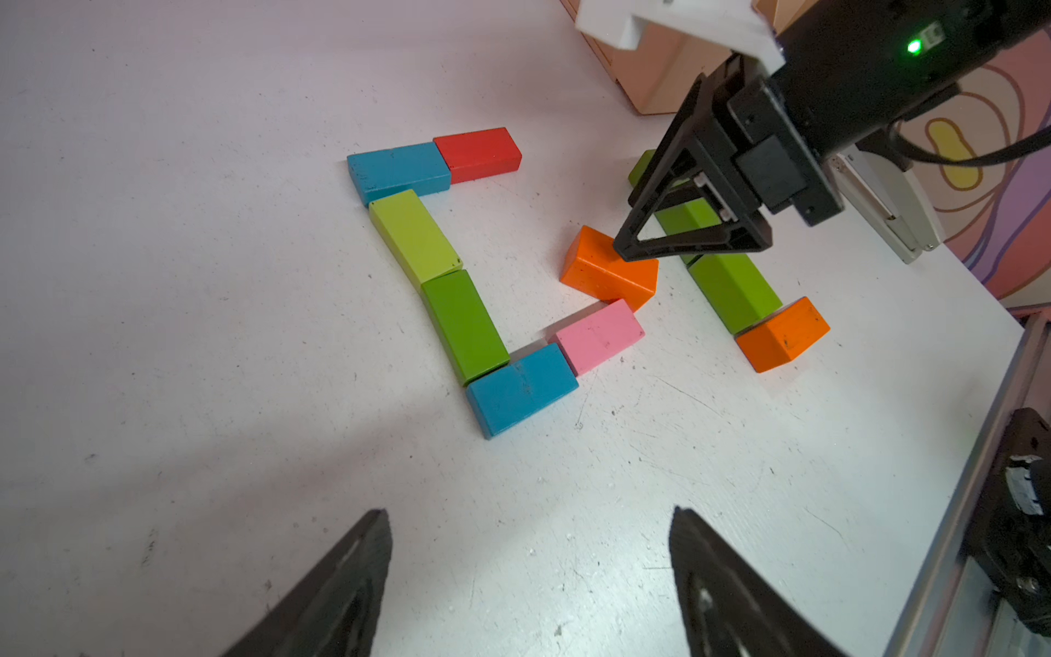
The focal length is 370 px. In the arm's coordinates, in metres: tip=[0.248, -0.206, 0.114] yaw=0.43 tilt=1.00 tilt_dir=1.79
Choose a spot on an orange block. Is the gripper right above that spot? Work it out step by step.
Orange block: at (596, 270)
Where the gripper would land: (464, 533)
Offset right in the picture ~ 0.071 m
Offset up in the picture ~ 0.142 m
Picture right, in the arm's axes = (cos(yaw), sin(yaw)) = (cos(0.43), sin(0.43)) = (0.909, 0.417)
Picture up, in the arm's axes = (-sin(yaw), cos(yaw)) = (-0.417, 0.909)
Move = offset right * picture right + offset up * picture up = 0.071 * (0.909, 0.417) + 0.142 * (-0.417, 0.909) = (0.005, 0.159) m
New position = tip + move = (0.248, -0.206) + (0.005, 0.159) = (0.253, -0.047) m
Distance to move = sqrt(0.005**2 + 0.159**2) = 0.159 m
Lined up (within 0.02 m)? 0.159 >= 0.02, so no
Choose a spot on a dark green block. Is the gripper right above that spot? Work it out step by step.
Dark green block: at (476, 350)
Where the gripper would land: (464, 533)
Offset right in the picture ~ -0.003 m
Offset up in the picture ~ 0.085 m
Picture right, in the arm's axes = (cos(yaw), sin(yaw)) = (cos(0.43), sin(0.43)) = (0.909, 0.417)
Picture up, in the arm's axes = (-sin(yaw), cos(yaw)) = (-0.417, 0.909)
Move = offset right * picture right + offset up * picture up = -0.003 * (0.909, 0.417) + 0.085 * (-0.417, 0.909) = (-0.038, 0.076) m
New position = tip + move = (0.248, -0.206) + (-0.038, 0.076) = (0.210, -0.130) m
Distance to move = sqrt((-0.038)**2 + 0.076**2) = 0.085 m
Lined up (within 0.02 m)? 0.085 >= 0.02, so no
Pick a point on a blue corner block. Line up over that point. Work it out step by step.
Blue corner block: at (534, 381)
Where the gripper would land: (464, 533)
Offset right in the picture ~ 0.031 m
Offset up in the picture ~ 0.070 m
Picture right, in the arm's axes = (cos(yaw), sin(yaw)) = (cos(0.43), sin(0.43)) = (0.909, 0.417)
Picture up, in the arm's axes = (-sin(yaw), cos(yaw)) = (-0.417, 0.909)
Move = offset right * picture right + offset up * picture up = 0.031 * (0.909, 0.417) + 0.070 * (-0.417, 0.909) = (-0.001, 0.077) m
New position = tip + move = (0.248, -0.206) + (-0.001, 0.077) = (0.247, -0.129) m
Distance to move = sqrt((-0.001)**2 + 0.077**2) = 0.077 m
Lined up before the move (within 0.02 m)? 0.077 >= 0.02, so no
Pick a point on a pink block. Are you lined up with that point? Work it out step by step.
Pink block: at (607, 332)
Where the gripper would land: (464, 533)
Offset right in the picture ~ 0.081 m
Offset up in the picture ~ 0.107 m
Picture right, in the arm's axes = (cos(yaw), sin(yaw)) = (cos(0.43), sin(0.43)) = (0.909, 0.417)
Picture up, in the arm's axes = (-sin(yaw), cos(yaw)) = (-0.417, 0.909)
Move = offset right * picture right + offset up * picture up = 0.081 * (0.909, 0.417) + 0.107 * (-0.417, 0.909) = (0.029, 0.131) m
New position = tip + move = (0.248, -0.206) + (0.029, 0.131) = (0.277, -0.075) m
Distance to move = sqrt(0.029**2 + 0.131**2) = 0.134 m
Lined up (within 0.02 m)? 0.134 >= 0.02, so no
